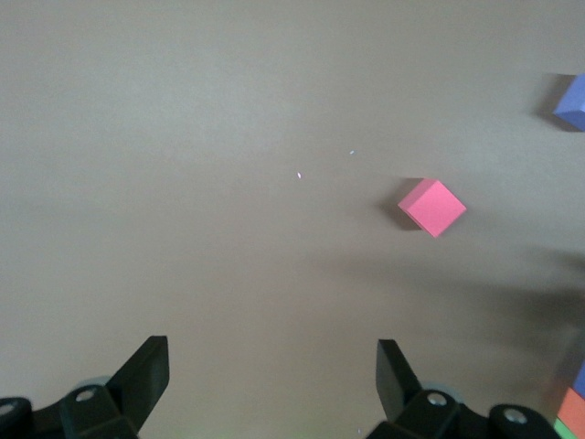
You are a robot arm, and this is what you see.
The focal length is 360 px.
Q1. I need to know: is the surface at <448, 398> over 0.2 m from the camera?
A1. No.

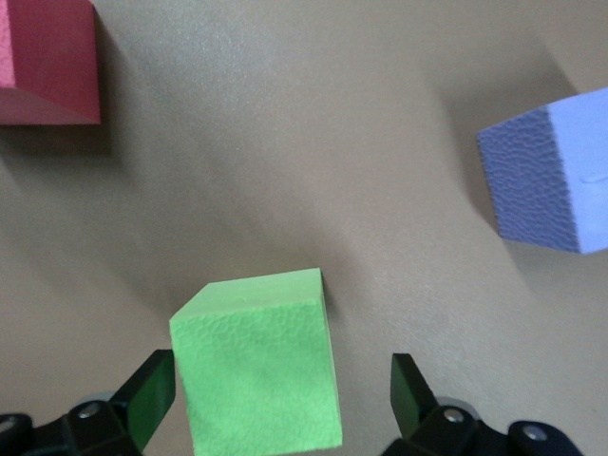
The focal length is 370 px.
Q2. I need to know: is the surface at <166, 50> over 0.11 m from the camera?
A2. Yes.

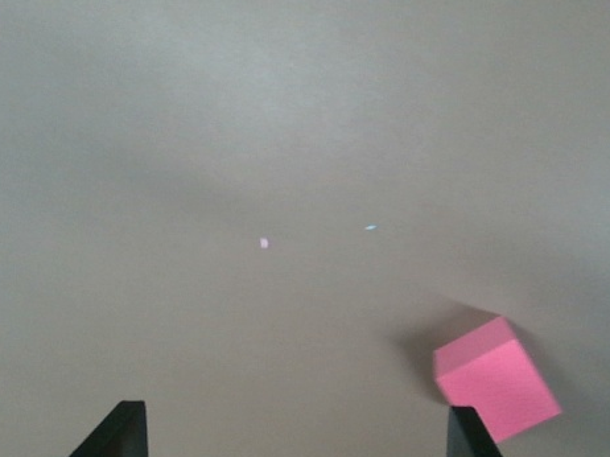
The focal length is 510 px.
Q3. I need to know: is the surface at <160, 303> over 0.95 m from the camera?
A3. No.

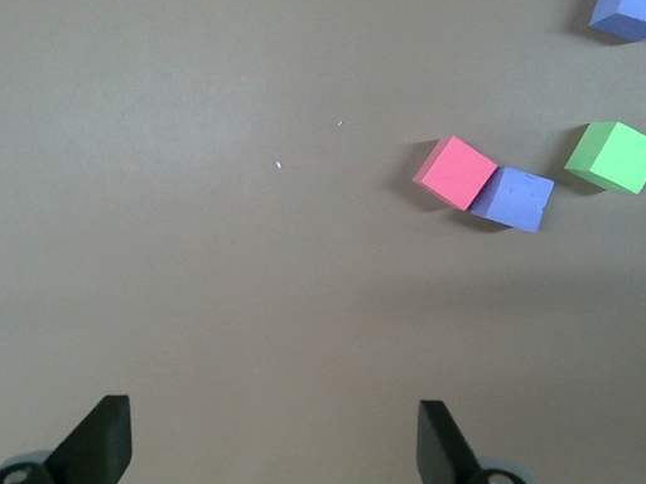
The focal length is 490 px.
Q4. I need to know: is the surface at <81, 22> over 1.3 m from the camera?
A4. No.

